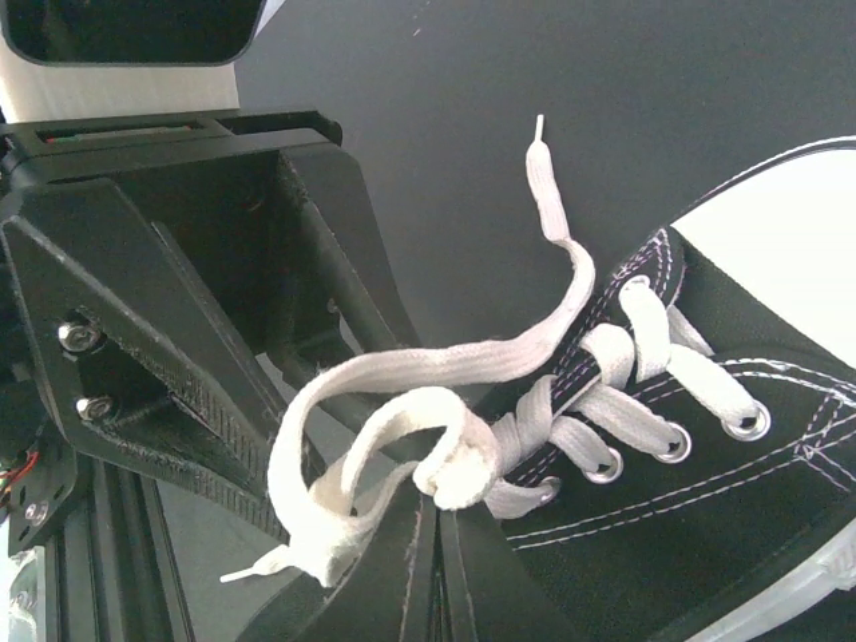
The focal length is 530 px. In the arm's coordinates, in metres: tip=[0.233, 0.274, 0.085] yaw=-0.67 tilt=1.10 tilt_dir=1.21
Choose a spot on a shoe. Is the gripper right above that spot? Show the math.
Shoe: pixel (682, 504)
Spot straight below the gripper: (544, 546)
Offset right in the image ≈ 0.035 m
Offset up in the image ≈ 0.006 m
Image right, in the arm's axes = (cos(yaw), sin(yaw)) = (cos(-0.67), sin(-0.67)) = (0.784, -0.621)
Image up, in the arm's axes = (-sin(yaw), cos(yaw)) = (0.621, 0.784)
Move = offset right * image right + offset up * image up = 0.035 * (0.784, -0.621) + 0.006 * (0.621, 0.784) = (0.031, -0.017) m
Goal = tip + move = (0.233, 0.274) + (0.031, -0.017) = (0.264, 0.257) m
Length of the move = sqrt(0.031^2 + (-0.017)^2) = 0.035 m
Lined up (within 0.02 m)? 0.035 >= 0.02, so no
